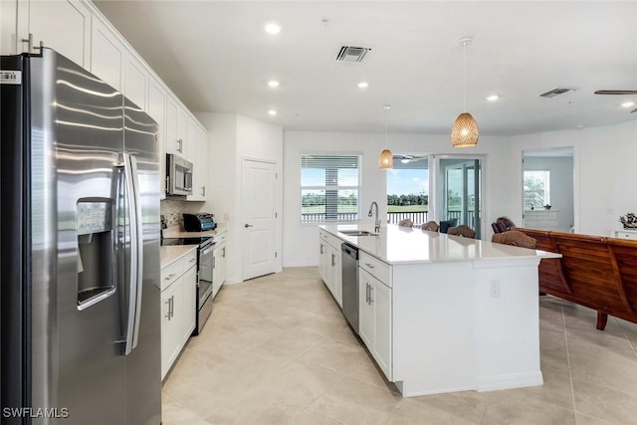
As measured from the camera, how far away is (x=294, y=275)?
5.75m

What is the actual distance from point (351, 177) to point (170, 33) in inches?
184

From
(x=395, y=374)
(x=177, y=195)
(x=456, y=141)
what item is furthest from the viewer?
(x=177, y=195)

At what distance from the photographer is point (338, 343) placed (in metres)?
2.89

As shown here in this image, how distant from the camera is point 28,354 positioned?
2.91 feet

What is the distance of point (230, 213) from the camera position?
5.21 metres

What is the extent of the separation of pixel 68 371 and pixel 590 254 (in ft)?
12.8

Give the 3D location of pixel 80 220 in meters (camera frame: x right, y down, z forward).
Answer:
(-0.78, 0.03, 1.04)

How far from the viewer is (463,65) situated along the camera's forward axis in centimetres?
338

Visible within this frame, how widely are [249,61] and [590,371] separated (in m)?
3.99

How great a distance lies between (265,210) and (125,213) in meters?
4.56

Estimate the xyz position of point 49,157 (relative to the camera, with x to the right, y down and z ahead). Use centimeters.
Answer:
(-76, -16, 90)

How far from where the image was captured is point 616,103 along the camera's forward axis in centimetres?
470

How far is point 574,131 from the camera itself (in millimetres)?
6504

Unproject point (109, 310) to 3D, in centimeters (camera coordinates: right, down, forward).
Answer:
(-77, 36, 118)

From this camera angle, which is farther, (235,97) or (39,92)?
(235,97)

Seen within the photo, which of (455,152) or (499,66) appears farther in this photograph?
(455,152)

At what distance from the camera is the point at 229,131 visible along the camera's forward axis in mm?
5242

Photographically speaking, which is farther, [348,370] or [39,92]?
[348,370]

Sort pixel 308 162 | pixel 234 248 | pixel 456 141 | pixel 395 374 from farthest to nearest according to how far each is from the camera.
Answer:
1. pixel 308 162
2. pixel 234 248
3. pixel 456 141
4. pixel 395 374

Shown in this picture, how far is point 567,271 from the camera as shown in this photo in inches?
131

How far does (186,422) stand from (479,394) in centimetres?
186

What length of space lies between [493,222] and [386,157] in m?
3.84
